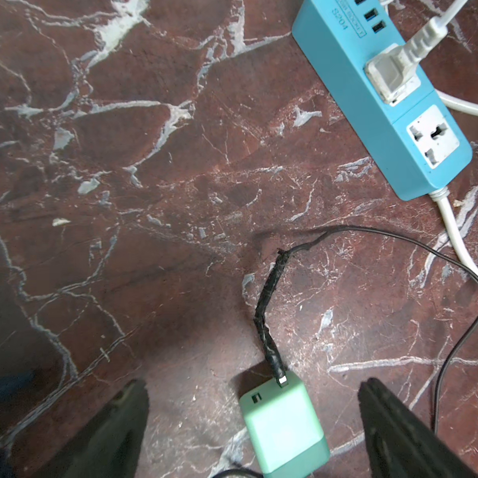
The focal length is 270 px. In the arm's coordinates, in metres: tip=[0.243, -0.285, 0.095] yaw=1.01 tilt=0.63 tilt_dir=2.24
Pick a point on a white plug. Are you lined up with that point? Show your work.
White plug: at (388, 76)
Where the gripper would land if lowered straight down: (222, 336)
Offset right in the picture ≈ 0.103 m
Offset up in the picture ≈ 0.161 m
Picture right, in the arm's axes = (cos(yaw), sin(yaw)) = (cos(1.01), sin(1.01)) = (0.532, 0.847)
Picture up, in the arm's axes = (-sin(yaw), cos(yaw)) = (-0.847, 0.532)
Move = offset right · picture right + offset up · picture up = 0.103 · (0.532, 0.847) + 0.161 · (-0.847, 0.532) = (-0.082, 0.173) m
Goal = tip + move = (0.243, -0.285) + (-0.082, 0.173) = (0.161, -0.112) m
Distance to move = √((-0.082)² + 0.173²) = 0.191 m
Lined up (within 0.02 m)? 0.191 ≥ 0.02, so no
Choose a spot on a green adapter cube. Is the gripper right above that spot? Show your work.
Green adapter cube: at (280, 426)
Where the gripper would land if lowered straight down: (222, 336)
Offset right in the picture ≈ 0.031 m
Offset up in the picture ≈ -0.043 m
Picture right, in the arm's axes = (cos(yaw), sin(yaw)) = (cos(1.01), sin(1.01)) = (0.532, 0.847)
Picture up, in the arm's axes = (-sin(yaw), cos(yaw)) = (-0.847, 0.532)
Move = offset right · picture right + offset up · picture up = 0.031 · (0.532, 0.847) + (-0.043) · (-0.847, 0.532) = (0.053, 0.003) m
Goal = tip + move = (0.243, -0.285) + (0.053, 0.003) = (0.296, -0.282) m
Distance to move = √(0.053² + 0.003²) = 0.053 m
Lined up (within 0.02 m)? 0.053 ≥ 0.02, so no
